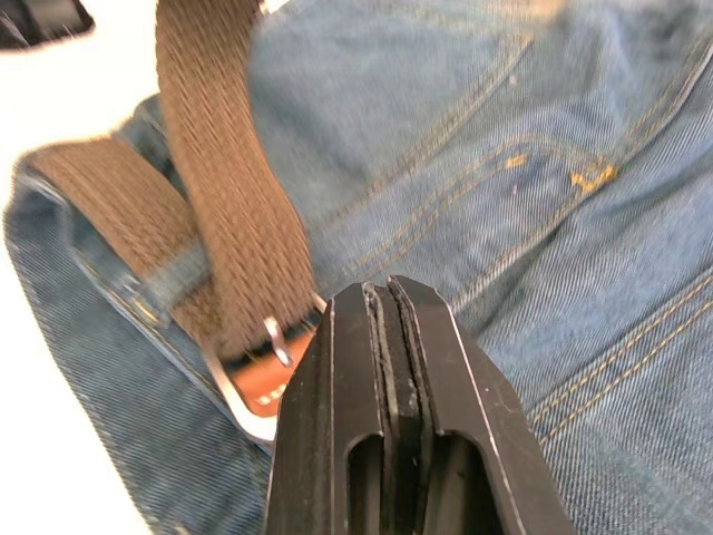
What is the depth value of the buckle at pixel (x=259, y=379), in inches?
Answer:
approx. 4.3in
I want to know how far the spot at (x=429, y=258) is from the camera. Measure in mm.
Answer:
approx. 166mm
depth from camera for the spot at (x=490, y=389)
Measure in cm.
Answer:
approx. 6.2cm
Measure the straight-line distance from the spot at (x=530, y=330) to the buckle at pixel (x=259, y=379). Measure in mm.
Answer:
approx. 89mm
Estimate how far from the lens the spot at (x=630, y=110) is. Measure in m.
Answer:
approx. 0.190m
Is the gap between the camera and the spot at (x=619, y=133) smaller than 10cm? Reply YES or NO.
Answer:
NO
